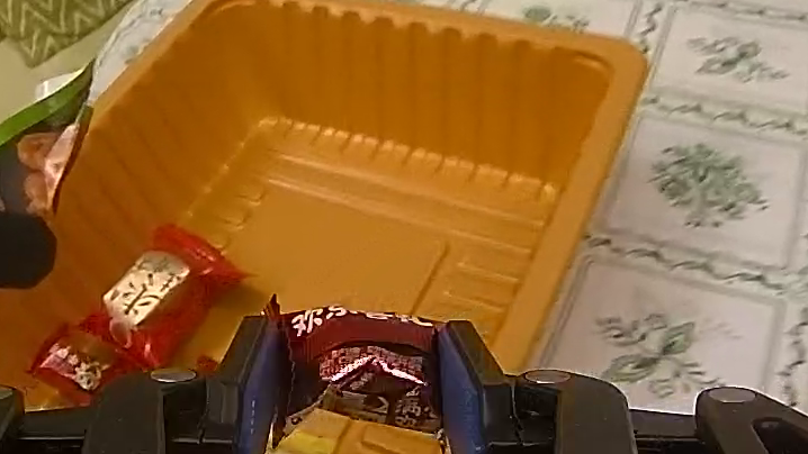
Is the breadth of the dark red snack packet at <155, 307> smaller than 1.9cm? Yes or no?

No.

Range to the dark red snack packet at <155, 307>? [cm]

Around 31.6cm.

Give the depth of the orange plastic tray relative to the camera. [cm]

Around 39.6cm.

